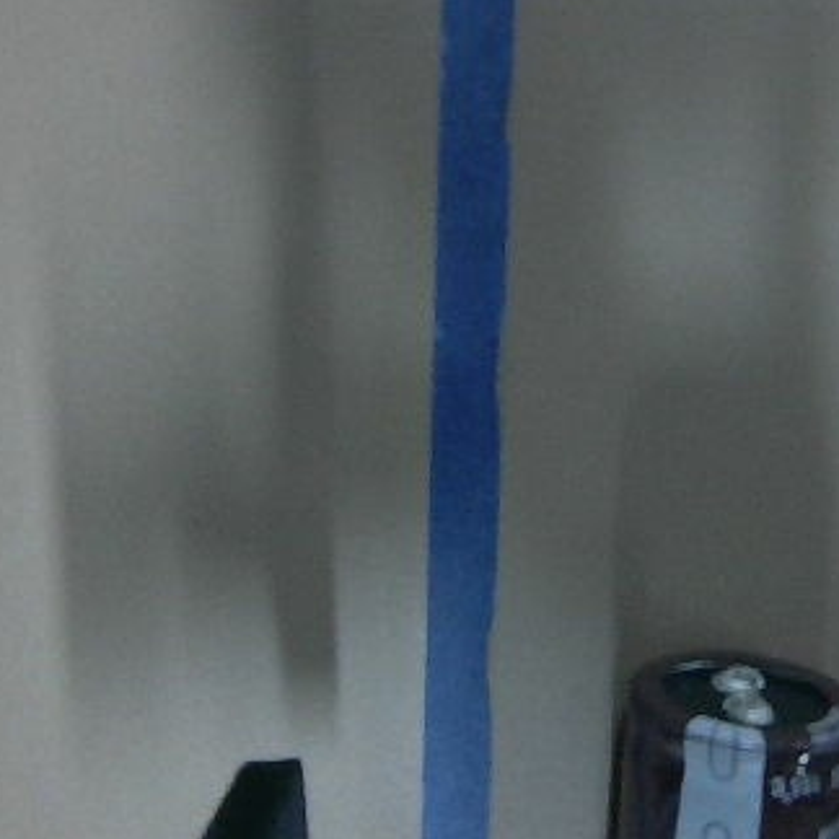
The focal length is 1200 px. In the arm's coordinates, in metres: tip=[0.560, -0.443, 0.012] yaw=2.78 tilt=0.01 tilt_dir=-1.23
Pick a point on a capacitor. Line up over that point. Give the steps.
Capacitor: pixel (739, 824)
Spot straight below the gripper: (661, 781)
Gap right in the image ≈ 0.008 m
Gap up in the image ≈ 0.003 m
Image right, in the arm's axes = (cos(yaw), sin(yaw)) = (cos(2.78), sin(2.78)) = (-0.935, 0.354)
Image up, in the arm's axes = (-sin(yaw), cos(yaw)) = (-0.354, -0.935)
Move = gap right × image right + gap up × image up = 0.008 × (-0.935, 0.354) + 0.003 × (-0.354, -0.935) = (-0.009, 0.000) m
Goal = tip + move = (0.560, -0.443) + (-0.009, 0.000) = (0.551, -0.443) m
Distance to move = √((-0.009)² + 0.000²) = 0.009 m
Lined up to begin with (within 0.02 m)? 0.009 < 0.02, so yes
